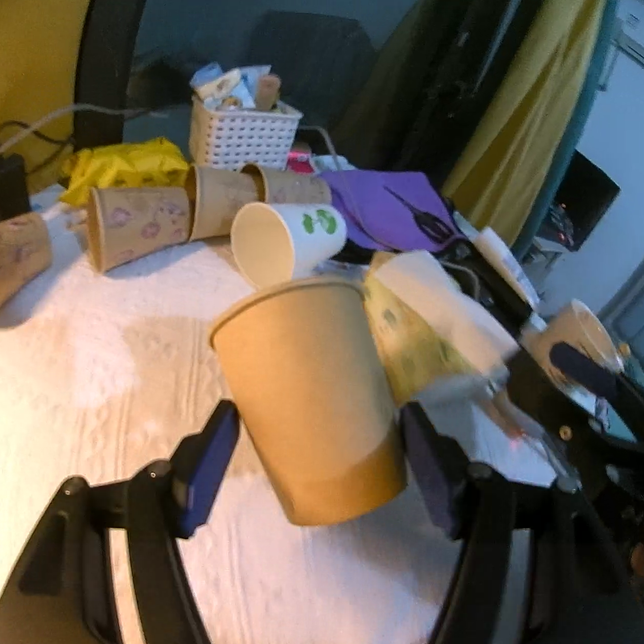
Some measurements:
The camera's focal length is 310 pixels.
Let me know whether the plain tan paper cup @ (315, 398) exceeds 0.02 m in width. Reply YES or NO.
YES

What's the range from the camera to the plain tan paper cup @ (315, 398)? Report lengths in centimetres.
9.6 cm

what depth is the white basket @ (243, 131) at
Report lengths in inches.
9.9 in

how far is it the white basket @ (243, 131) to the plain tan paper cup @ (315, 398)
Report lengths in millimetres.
271 mm

